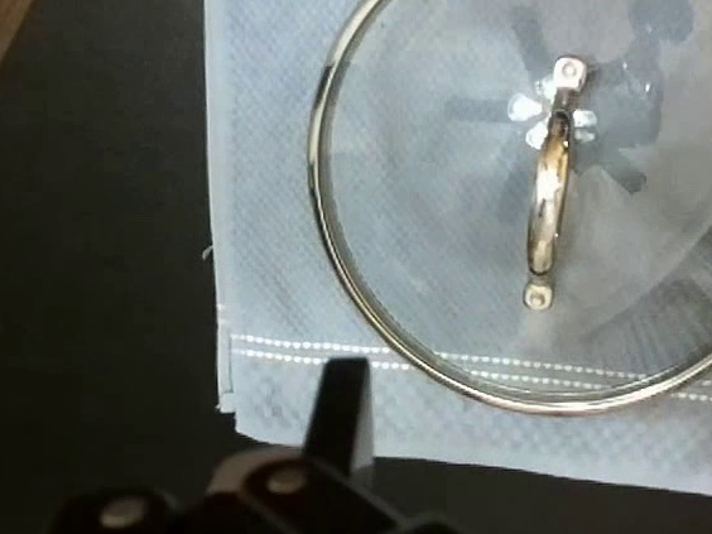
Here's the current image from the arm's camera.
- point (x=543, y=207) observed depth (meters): 0.39
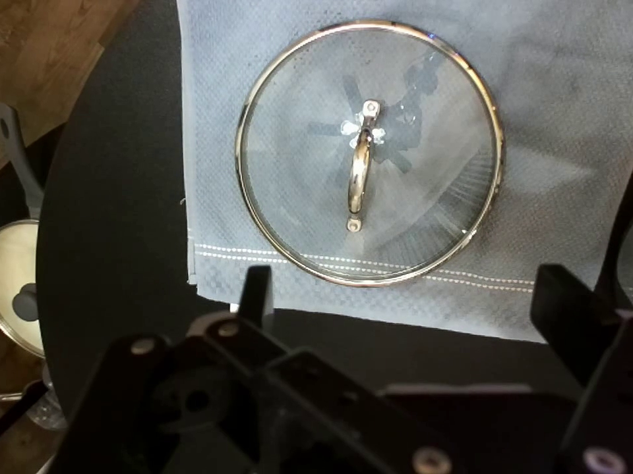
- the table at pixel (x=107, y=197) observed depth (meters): 0.53
